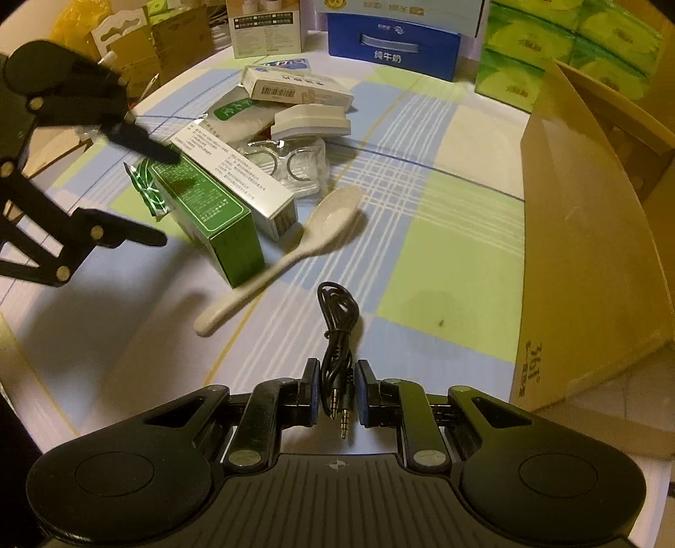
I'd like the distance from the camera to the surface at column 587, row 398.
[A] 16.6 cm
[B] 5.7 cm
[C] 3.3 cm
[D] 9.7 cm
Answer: D
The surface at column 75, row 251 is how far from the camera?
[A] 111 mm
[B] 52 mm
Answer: A
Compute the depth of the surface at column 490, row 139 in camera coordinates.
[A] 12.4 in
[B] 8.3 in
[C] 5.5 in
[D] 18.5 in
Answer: A
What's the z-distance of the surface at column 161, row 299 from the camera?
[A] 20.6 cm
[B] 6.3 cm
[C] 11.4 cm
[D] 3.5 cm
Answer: A
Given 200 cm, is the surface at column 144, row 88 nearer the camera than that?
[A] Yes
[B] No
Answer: A
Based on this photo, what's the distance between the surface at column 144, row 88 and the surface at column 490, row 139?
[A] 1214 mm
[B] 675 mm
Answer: A
